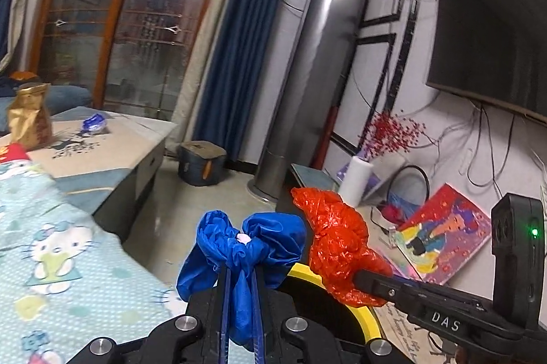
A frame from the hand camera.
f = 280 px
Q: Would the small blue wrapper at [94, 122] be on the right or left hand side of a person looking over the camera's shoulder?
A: Left.
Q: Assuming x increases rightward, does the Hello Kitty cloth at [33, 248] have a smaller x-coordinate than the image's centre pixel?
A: Yes.
